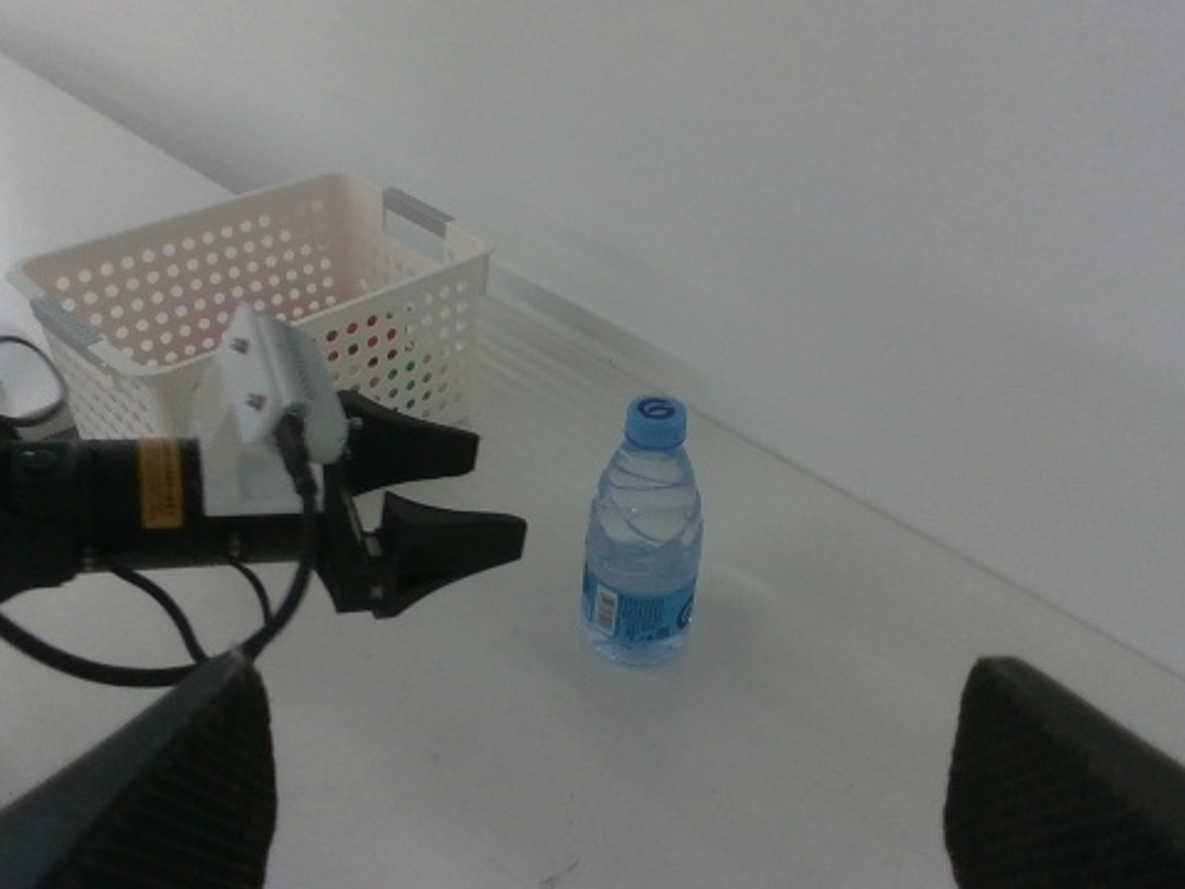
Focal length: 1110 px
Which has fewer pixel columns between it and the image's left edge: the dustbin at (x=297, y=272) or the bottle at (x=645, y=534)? the dustbin
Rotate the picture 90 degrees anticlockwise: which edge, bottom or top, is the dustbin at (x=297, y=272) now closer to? bottom
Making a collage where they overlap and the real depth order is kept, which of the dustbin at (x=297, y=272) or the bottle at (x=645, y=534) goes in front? the bottle
